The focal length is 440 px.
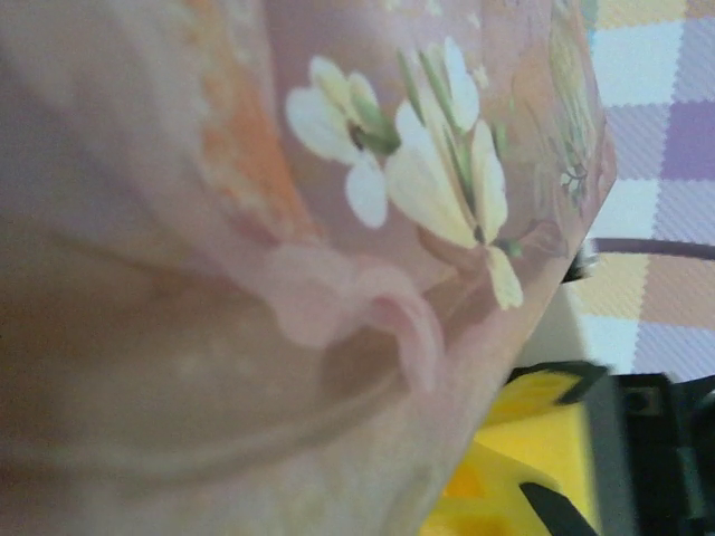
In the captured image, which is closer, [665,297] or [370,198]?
[370,198]

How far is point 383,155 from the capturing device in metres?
0.060

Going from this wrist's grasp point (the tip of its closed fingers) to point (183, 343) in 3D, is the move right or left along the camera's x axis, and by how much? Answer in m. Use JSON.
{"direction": "left", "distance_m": 0.017}

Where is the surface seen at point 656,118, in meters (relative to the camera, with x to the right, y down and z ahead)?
(0.362, -0.179, 0.515)

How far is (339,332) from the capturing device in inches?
2.10

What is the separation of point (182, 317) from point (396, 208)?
0.032m

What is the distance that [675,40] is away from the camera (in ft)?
1.628

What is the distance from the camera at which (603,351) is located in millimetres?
578

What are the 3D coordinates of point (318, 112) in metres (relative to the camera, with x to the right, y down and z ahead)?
(-0.004, -0.019, 0.054)

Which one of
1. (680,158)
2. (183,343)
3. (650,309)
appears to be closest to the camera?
(183,343)

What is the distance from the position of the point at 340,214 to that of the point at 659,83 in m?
0.618

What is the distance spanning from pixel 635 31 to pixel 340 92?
62.1 cm

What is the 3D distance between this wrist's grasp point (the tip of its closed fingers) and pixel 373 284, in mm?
49

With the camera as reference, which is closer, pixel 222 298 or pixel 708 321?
pixel 222 298

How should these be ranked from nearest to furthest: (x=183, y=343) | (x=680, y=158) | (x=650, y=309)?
(x=183, y=343) < (x=680, y=158) < (x=650, y=309)

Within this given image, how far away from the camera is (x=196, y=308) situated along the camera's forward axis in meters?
0.044

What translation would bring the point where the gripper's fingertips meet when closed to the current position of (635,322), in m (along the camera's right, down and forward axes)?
(0.363, 0.032, 0.464)

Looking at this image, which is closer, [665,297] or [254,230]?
[254,230]

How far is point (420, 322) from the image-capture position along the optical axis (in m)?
0.061

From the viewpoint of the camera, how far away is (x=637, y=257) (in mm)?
545

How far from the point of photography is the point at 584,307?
580 mm

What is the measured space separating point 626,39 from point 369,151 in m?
0.617

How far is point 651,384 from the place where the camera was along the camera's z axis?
148mm

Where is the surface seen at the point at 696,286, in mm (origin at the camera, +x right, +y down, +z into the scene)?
(416, 20, 523)

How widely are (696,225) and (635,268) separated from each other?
0.080 meters

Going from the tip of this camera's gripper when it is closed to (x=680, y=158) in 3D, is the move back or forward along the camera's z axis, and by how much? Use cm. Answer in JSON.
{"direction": "forward", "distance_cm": 41.8}
